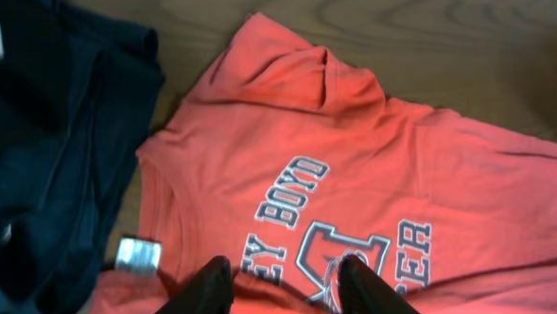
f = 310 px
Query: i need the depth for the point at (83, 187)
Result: 234 mm
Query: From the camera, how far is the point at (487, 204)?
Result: 423 mm
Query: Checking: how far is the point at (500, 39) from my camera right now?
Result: 515 mm
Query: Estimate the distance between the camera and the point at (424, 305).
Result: 358 mm
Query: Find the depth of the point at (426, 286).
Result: 366 mm
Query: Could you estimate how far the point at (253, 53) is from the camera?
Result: 354 mm
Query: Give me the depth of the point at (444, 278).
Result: 376 mm
